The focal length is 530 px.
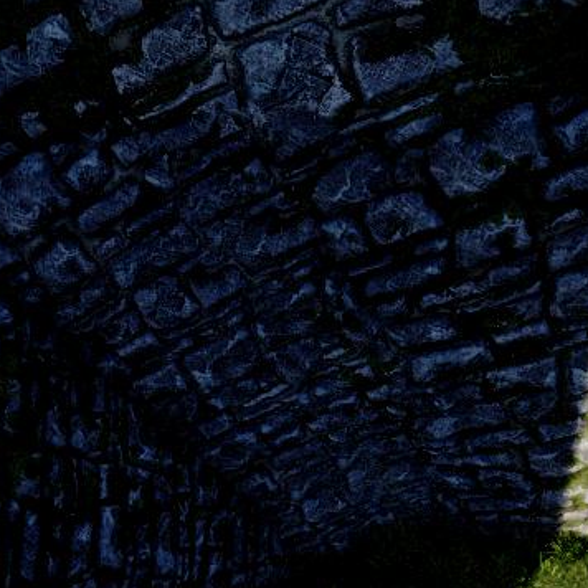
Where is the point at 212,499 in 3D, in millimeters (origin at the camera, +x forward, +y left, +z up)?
(6504, 1069, -2685)

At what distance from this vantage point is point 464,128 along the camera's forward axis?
15.0ft

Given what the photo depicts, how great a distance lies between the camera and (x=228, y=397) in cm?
625

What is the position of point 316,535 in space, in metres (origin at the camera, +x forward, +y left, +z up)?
(7.59, -0.33, -3.65)

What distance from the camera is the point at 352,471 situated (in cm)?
697

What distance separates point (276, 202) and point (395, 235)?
112 centimetres

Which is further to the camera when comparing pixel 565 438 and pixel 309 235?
pixel 565 438

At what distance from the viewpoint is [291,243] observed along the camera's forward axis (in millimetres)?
5248

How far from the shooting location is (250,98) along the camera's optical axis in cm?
448

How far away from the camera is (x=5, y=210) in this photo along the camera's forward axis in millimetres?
4966

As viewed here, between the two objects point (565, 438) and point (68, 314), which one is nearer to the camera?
point (68, 314)

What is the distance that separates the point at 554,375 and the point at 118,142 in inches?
191

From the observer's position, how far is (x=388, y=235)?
16.6 feet

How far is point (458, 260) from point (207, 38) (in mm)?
2791

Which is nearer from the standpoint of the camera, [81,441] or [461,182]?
[461,182]

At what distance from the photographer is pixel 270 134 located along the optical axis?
15.3ft

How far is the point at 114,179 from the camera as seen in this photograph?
192 inches

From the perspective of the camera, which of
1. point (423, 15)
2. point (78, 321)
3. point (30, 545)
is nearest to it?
point (423, 15)

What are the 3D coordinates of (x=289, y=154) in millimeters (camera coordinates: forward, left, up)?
(4747, 64, 1156)

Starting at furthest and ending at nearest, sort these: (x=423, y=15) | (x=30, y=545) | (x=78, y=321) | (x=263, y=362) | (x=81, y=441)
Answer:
(x=263, y=362) > (x=78, y=321) > (x=81, y=441) > (x=30, y=545) > (x=423, y=15)

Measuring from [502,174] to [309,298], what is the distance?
2044 mm

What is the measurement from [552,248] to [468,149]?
3.84ft

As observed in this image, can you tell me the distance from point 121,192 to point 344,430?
386 centimetres
